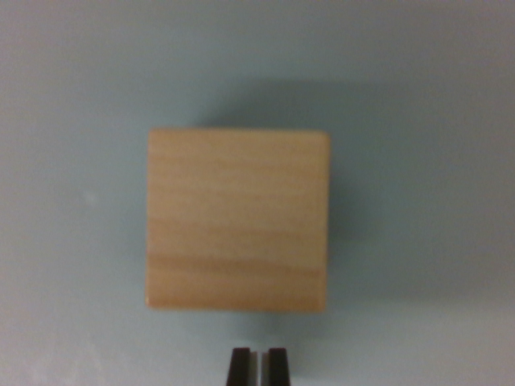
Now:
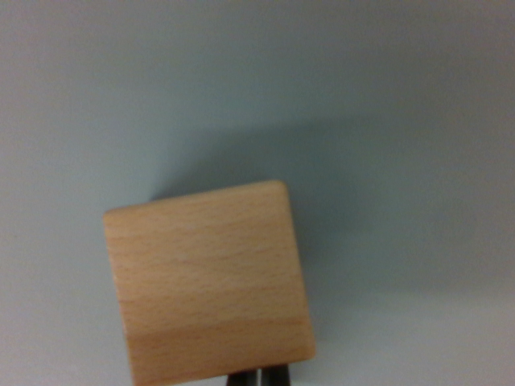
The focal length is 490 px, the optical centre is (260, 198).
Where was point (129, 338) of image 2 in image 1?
moved
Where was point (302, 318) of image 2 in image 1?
moved
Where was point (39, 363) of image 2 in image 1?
[59, 21]
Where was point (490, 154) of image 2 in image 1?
out of view
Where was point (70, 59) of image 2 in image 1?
out of view
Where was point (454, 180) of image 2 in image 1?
out of view
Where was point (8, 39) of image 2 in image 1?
out of view
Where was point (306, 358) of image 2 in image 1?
moved
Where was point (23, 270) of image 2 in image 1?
out of view
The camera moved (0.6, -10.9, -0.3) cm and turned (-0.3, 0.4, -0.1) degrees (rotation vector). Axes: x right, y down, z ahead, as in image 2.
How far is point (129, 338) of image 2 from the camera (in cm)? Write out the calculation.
Same point in image 1: it moved, so can't triangulate
Depth ≈ 11.8 cm
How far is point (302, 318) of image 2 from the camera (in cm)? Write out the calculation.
Same point in image 1: it moved, so can't triangulate
Depth ≈ 11.7 cm
